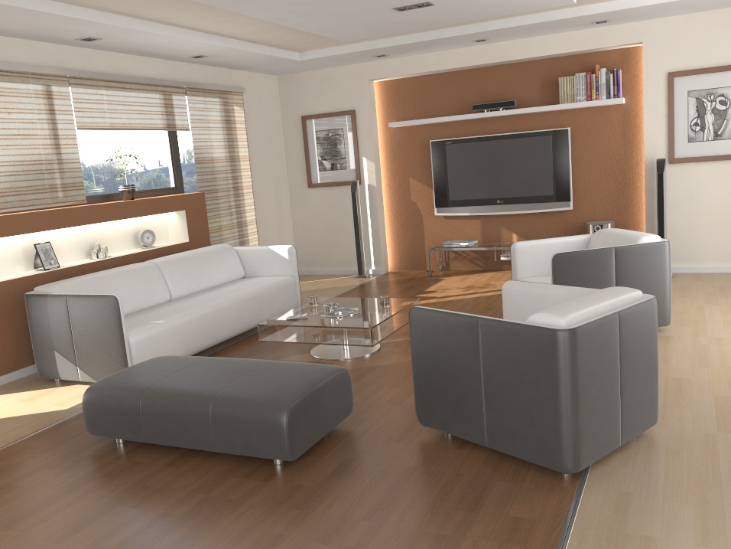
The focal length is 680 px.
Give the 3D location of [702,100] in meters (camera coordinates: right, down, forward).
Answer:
(3.26, -1.68, 6.51)

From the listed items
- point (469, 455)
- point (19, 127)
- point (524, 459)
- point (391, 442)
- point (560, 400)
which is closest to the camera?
point (560, 400)

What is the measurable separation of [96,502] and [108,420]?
23.5 inches

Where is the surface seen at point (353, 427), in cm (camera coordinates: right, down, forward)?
(-6, 81, 358)

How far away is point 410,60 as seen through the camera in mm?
7690

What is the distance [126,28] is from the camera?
17.0 ft

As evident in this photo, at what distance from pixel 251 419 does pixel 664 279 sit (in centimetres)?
314

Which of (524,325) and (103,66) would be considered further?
(103,66)

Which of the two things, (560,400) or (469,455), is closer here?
(560,400)

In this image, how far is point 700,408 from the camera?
3.43m

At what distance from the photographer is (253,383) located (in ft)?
10.9

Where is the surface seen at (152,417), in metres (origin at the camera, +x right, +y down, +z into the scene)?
(-1.06, 0.71, 3.38)

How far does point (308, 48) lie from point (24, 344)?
4.05 metres

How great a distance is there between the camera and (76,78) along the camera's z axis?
5.68 m

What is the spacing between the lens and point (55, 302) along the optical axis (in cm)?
463

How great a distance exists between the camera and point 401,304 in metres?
5.08

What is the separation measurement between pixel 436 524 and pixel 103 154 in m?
5.01

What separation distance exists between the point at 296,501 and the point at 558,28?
219 inches

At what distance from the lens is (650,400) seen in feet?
10.2

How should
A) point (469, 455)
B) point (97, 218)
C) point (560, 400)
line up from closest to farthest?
point (560, 400) → point (469, 455) → point (97, 218)

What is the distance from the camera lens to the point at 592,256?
4.62 meters

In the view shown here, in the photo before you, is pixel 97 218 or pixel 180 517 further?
pixel 97 218

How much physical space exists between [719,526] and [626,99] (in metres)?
5.57
